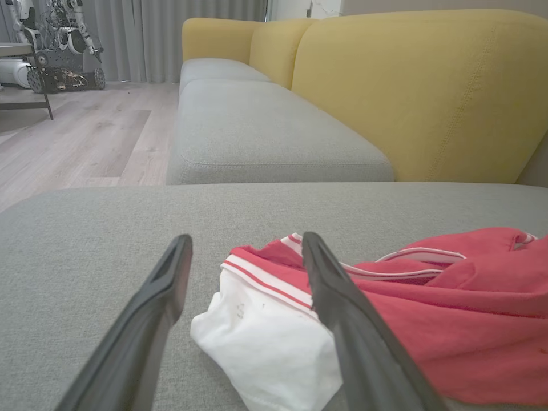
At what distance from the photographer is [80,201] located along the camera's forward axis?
1.181 ft

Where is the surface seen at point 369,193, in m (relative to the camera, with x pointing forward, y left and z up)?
(0.462, -0.151, 0.018)

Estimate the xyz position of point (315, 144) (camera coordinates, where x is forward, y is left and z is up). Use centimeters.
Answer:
(71.0, -10.1, 15.0)

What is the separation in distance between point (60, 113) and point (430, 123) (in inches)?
92.09

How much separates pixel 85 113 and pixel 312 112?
187.2 centimetres

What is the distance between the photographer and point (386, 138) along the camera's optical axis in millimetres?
831

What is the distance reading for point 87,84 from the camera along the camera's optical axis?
2623 mm

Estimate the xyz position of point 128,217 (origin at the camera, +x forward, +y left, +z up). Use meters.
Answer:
(0.331, 0.181, -0.015)

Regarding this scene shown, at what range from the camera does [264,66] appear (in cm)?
210.3

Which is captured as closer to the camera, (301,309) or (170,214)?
(301,309)

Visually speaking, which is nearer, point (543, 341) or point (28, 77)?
point (543, 341)

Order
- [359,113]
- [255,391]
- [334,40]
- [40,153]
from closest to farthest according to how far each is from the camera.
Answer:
1. [255,391]
2. [359,113]
3. [334,40]
4. [40,153]

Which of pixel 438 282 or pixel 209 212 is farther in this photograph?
pixel 209 212

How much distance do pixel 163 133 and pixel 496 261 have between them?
180.3cm

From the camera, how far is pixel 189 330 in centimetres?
21.0

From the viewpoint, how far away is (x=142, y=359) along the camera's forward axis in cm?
5.9

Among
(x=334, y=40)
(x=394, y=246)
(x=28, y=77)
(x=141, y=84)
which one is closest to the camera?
(x=394, y=246)

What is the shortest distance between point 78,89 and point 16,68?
574 mm

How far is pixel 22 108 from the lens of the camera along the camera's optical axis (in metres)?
1.797

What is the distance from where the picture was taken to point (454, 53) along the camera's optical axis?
2.114 ft

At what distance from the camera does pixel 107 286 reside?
9.28 inches

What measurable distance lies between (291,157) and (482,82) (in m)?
0.416

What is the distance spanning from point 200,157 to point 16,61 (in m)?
3.181
